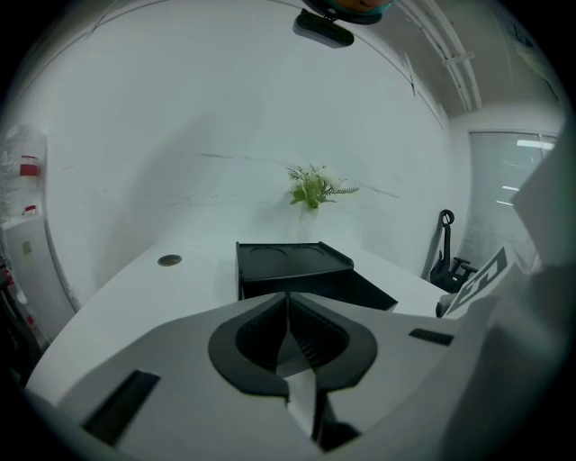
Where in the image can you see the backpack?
I don't see a backpack.
Give a pixel on a black box, and its distance along the optical axis in cm.
<293, 263>, 24.8 cm
Estimate depth: the point at <177, 182>.
32.1 cm.
